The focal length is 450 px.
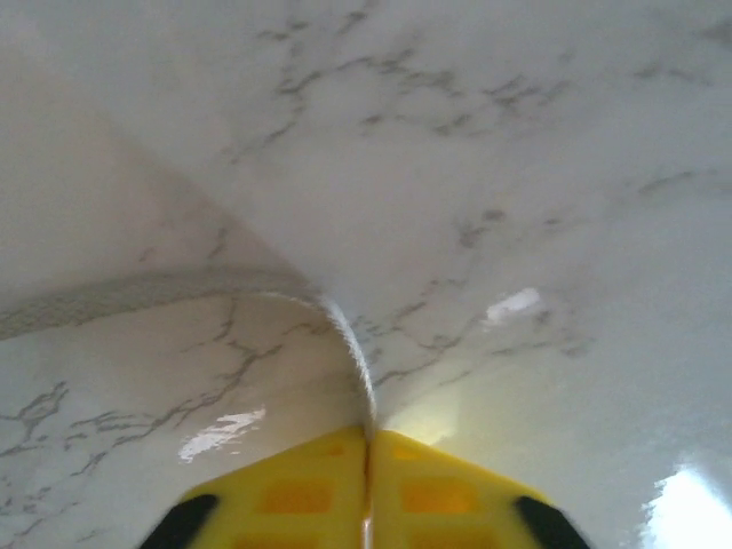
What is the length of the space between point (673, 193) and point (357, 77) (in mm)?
55

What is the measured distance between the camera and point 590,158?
0.07 m

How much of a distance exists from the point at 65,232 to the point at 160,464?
5.1 centimetres

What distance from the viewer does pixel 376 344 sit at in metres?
0.08

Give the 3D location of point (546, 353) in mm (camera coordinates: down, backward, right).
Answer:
(14, -85, 34)

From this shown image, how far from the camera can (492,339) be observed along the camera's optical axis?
8.4 centimetres

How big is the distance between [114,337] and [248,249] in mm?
31

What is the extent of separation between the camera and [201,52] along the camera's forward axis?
2.55 inches

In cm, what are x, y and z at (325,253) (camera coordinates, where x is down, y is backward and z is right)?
(-0.4, -7.7, -0.7)

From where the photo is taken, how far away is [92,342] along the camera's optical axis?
0.271ft

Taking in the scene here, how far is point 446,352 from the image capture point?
0.09 meters

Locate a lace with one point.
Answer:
(136, 292)

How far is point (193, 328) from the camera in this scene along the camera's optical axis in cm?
8.2

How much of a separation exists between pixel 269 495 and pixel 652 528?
9.2cm

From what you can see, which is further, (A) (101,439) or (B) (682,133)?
(A) (101,439)

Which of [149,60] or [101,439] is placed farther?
[101,439]

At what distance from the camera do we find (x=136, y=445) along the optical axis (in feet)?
0.30
